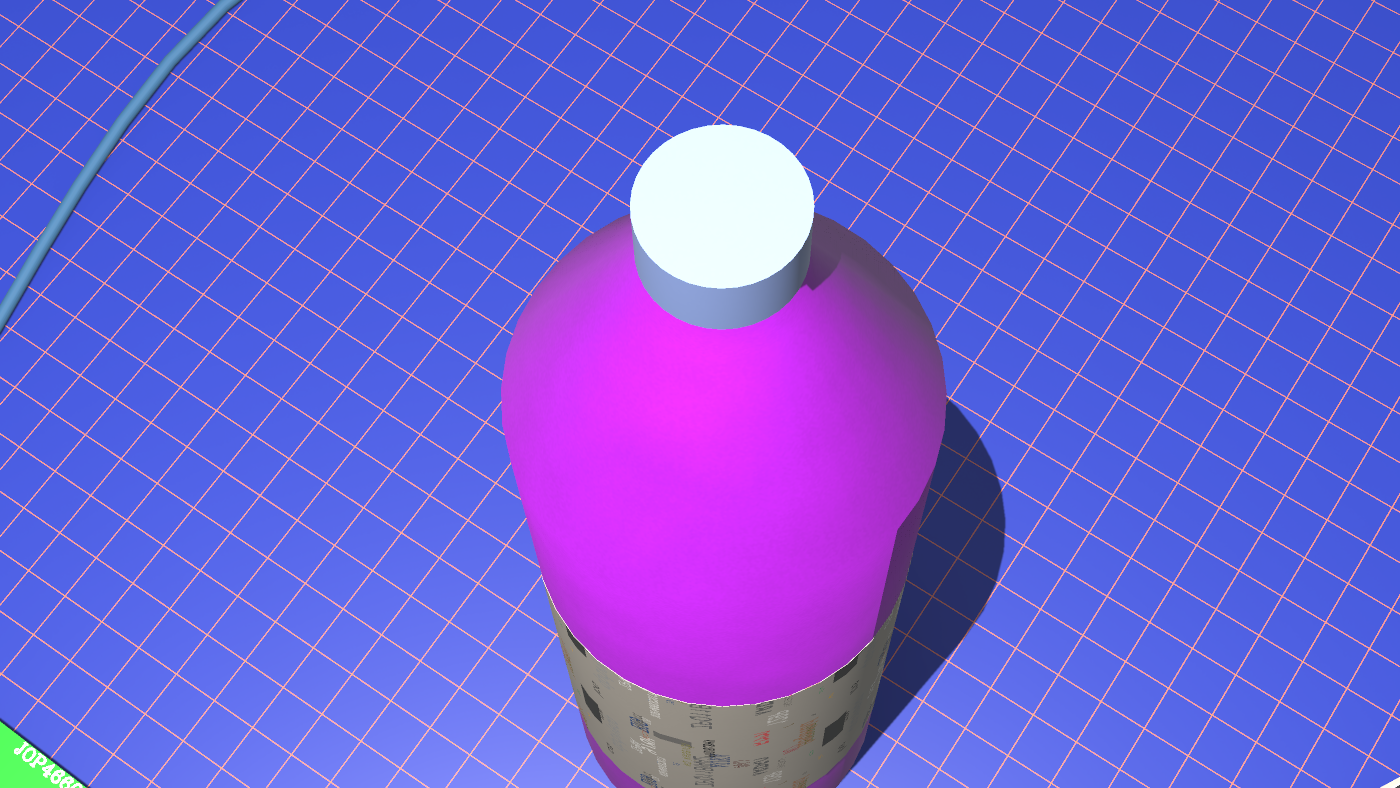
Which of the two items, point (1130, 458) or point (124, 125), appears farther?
point (124, 125)

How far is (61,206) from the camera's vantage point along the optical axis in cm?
68.7

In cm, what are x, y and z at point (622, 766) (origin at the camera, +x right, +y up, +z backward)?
(-2.1, -10.2, -56.9)

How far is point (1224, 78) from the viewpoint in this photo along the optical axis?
2.312 feet

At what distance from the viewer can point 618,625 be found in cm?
42.7

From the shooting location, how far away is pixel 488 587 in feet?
2.097

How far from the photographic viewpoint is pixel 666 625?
41.3 cm

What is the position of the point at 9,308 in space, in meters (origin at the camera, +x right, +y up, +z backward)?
(-0.223, 0.028, -0.674)

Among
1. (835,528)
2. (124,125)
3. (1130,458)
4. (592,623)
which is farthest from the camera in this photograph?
(124,125)

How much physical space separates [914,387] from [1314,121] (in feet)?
1.166

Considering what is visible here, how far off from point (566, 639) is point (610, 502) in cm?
11.3

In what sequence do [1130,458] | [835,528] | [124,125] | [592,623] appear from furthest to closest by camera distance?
[124,125] > [1130,458] > [592,623] > [835,528]

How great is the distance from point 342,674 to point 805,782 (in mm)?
152

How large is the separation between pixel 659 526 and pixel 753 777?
17.1 cm

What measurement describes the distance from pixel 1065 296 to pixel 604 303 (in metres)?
0.332

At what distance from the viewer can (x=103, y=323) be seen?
675 mm

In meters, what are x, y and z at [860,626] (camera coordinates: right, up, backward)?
(0.034, -0.050, -0.447)

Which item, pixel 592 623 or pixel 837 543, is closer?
pixel 837 543

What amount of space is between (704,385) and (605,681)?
0.471 ft

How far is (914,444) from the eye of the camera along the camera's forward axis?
1.302ft

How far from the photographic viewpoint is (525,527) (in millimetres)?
646

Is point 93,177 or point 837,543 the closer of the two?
point 837,543

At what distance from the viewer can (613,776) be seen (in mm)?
601
